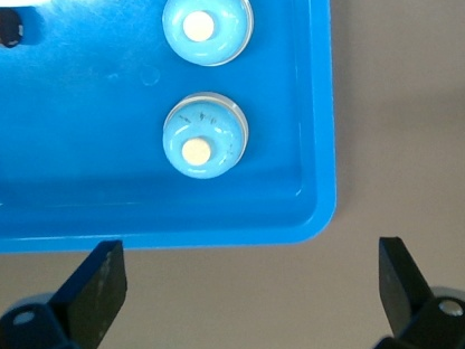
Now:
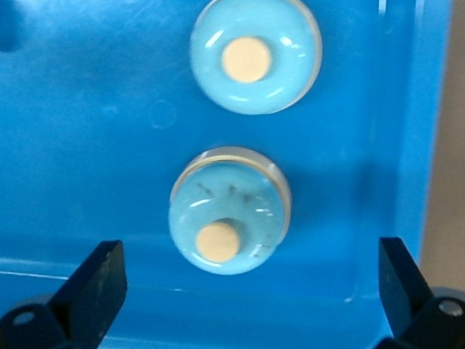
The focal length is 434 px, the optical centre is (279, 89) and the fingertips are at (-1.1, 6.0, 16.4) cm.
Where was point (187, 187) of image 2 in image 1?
[172, 120]
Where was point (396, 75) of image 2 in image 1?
[303, 26]
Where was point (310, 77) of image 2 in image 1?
[246, 34]
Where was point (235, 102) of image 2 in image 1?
[198, 57]
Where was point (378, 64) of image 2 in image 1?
[293, 20]
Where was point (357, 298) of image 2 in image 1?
[302, 190]
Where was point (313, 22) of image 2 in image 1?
out of view
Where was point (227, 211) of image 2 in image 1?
[200, 131]
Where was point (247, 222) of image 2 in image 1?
[214, 137]
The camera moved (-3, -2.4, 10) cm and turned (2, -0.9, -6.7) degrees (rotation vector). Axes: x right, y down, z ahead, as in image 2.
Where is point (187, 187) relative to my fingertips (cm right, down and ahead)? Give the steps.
Same point in image 1: (172, 120)
Lens distortion: small
Without the rotation = (172, 120) rotated by (-2, 0.9, 6.7) degrees = (175, 123)
Parallax in y = 123 − 187 = -64 px
Pixels from centre = 123 − 89 = 34 px
Depth = (focal length × move down − pixels from centre × move ahead) / parallax = (434 × (-2.4) − 34 × 10) / (-64) = (-1041.6 − 340) / (-64) = -1381.6 / (-64) = 21.6 cm
Right of the camera = (x − centre x) × depth / focal length = (187 − 279) × 21.6 / 434 = -4.6 cm
Down from the camera = (y − centre y) × depth / focal length = (187 − 89) × 21.6 / 434 = 4.9 cm
From the fingertips = (right, down, depth) − fingertips = (-4.6, 4.9, 21.6) − (-1.1, 6.0, 16.4) = (-3.5, -1.1, 5.2) cm
Is that point where the fingertips would close? no
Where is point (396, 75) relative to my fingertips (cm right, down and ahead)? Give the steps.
Same point in image 1: (303, 26)
Lens distortion: small
Without the rotation = (303, 26) rotated by (-2, 0.9, 6.7) degrees = (316, 45)
Parallax in x = 316 − 396 = -80 px
Pixels from centre = 316 − 279 = 37 px
Depth = (focal length × move right − pixels from centre × move ahead) / parallax = (434 × (-3) − 37 × 10) / (-80) = (-1302 − 370) / (-80) = -1672 / (-80) = 20.9 cm
Right of the camera = (x − centre x) × depth / focal length = (396 − 279) × 20.9 / 434 = 5.6 cm
Down from the camera = (y − centre y) × depth / focal length = (75 − 89) × 20.9 / 434 = -0.7 cm
From the fingertips = (right, down, depth) − fingertips = (5.6, -0.7, 20.9) − (-1.1, 6.0, 16.4) = (6.7, -6.7, 4.5) cm
Is that point where the fingertips would close? no
